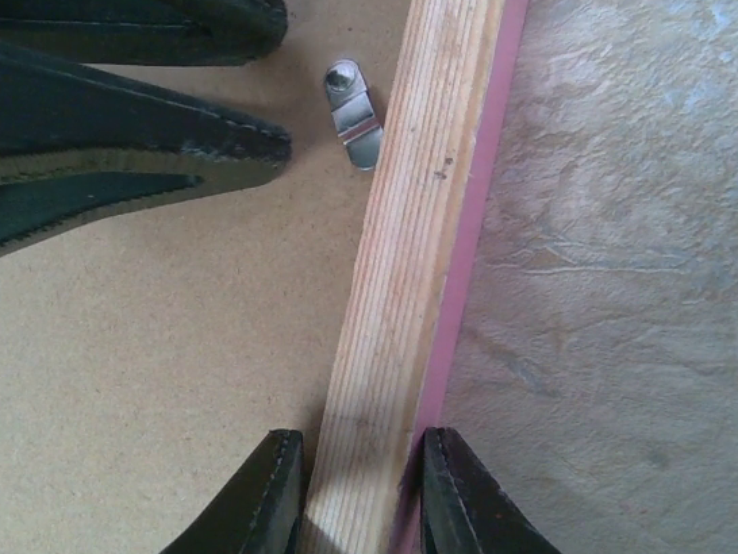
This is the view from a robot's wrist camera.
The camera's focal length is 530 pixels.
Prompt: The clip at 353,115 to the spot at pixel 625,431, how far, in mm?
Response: Approximately 77 mm.

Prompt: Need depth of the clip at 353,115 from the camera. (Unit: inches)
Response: It's roughly 4.2 in from the lens.

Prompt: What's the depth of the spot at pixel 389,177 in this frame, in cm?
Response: Approximately 8.5 cm.

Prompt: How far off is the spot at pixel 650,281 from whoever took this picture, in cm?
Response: That's 8.9 cm.

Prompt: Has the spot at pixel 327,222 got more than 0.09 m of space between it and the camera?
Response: Yes.

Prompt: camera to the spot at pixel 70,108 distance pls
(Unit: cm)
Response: 6.3 cm, roughly.

